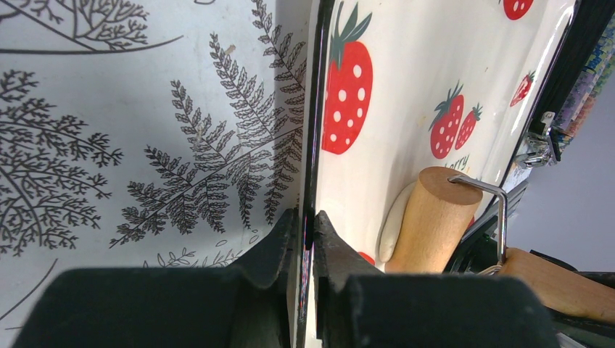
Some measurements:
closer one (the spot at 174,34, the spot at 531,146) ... spot at 174,34
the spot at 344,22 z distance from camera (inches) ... 5.0
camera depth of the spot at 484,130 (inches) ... 12.2
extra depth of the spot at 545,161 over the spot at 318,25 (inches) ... 15.0
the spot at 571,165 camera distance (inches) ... 24.7
